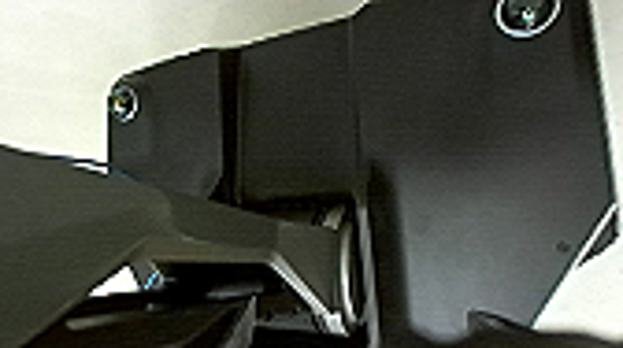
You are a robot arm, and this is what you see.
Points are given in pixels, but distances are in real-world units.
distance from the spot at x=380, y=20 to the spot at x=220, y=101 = 9.1 inches
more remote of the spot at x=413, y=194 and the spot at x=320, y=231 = the spot at x=413, y=194
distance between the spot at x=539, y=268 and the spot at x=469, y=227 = 2.9 inches
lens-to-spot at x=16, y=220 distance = 5.0 inches
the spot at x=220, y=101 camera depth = 18.2 inches
